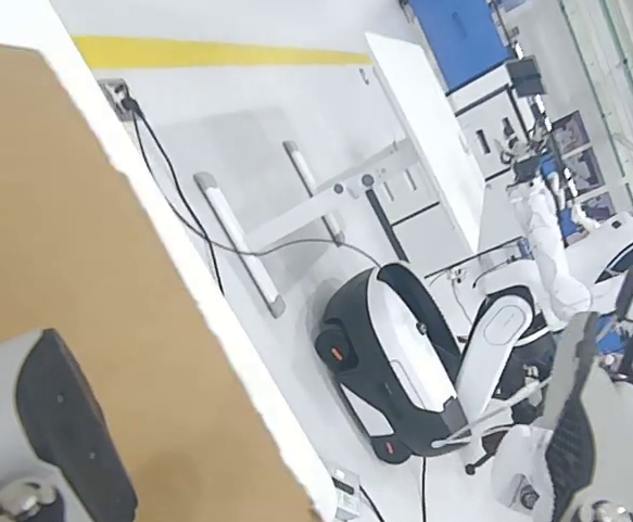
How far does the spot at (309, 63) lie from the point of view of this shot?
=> 3009 mm.
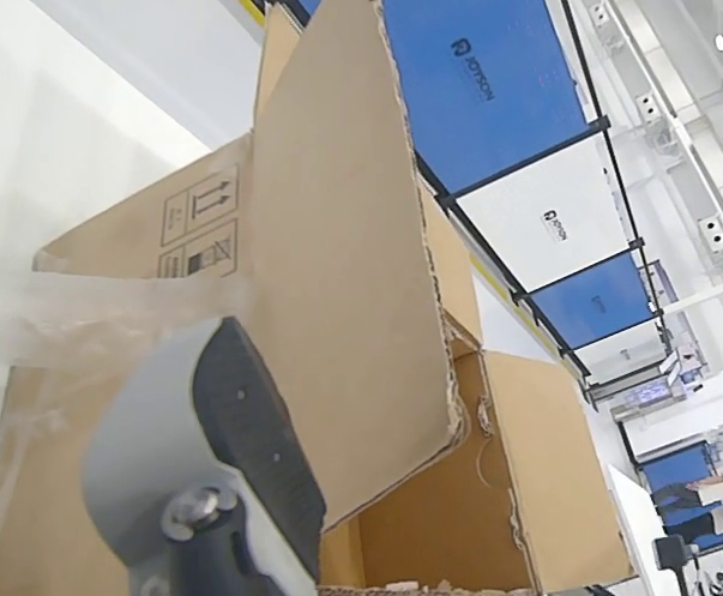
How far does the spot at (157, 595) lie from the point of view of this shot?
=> 89 mm.
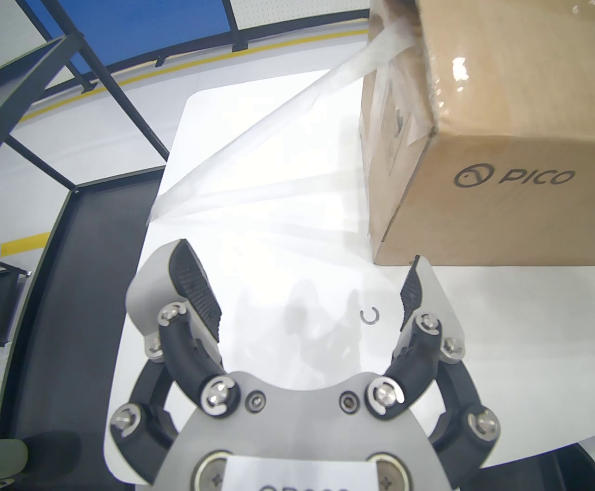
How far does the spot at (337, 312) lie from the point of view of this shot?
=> 225 mm.
